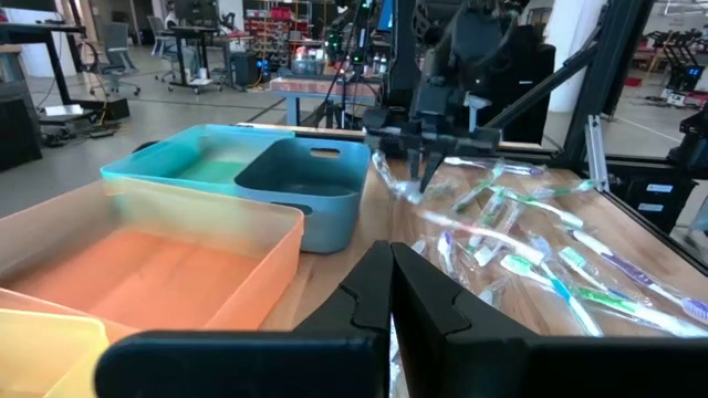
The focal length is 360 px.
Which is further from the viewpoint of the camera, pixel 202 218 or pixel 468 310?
pixel 202 218

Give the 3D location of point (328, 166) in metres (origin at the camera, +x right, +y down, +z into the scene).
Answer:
(-0.045, -0.057, 0.572)

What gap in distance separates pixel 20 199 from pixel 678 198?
129.29 inches

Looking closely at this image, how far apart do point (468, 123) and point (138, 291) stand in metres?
0.444

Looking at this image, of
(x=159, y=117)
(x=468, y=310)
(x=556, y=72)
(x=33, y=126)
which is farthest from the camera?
(x=159, y=117)

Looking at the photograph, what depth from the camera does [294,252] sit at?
0.365 m

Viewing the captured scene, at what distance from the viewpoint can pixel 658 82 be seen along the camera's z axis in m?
5.008

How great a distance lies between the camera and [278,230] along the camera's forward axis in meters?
0.394

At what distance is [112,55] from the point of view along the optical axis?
5.041 m

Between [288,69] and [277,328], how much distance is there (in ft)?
6.347

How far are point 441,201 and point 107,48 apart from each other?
5.958m

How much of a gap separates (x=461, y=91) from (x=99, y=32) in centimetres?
599.7

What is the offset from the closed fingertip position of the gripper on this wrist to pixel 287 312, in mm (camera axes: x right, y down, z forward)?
(-74, 82, 218)

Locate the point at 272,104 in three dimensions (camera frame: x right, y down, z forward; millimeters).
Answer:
(-1177, -1377, 5037)

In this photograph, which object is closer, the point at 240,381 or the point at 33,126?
the point at 240,381

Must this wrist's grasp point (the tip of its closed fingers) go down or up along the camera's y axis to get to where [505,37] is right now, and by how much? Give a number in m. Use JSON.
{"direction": "up", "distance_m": 0.205}

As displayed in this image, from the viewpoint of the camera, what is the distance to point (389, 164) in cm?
70.8

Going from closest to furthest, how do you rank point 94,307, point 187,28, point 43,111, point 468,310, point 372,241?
point 468,310 → point 94,307 → point 372,241 → point 43,111 → point 187,28

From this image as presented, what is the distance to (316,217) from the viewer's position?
0.394 m

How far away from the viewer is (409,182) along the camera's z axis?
0.592 metres

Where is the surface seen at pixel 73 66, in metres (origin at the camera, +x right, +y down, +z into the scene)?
(-3.817, -1.828, 4.781)

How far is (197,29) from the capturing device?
4876 mm

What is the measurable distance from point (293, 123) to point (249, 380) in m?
1.896

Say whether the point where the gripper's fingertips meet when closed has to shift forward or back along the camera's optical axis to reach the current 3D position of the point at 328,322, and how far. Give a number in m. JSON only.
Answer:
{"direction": "back", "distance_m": 0.049}

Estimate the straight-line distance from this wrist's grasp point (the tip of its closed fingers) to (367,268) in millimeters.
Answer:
26

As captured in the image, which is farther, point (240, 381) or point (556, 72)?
point (556, 72)

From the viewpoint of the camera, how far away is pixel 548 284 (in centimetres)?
37.2
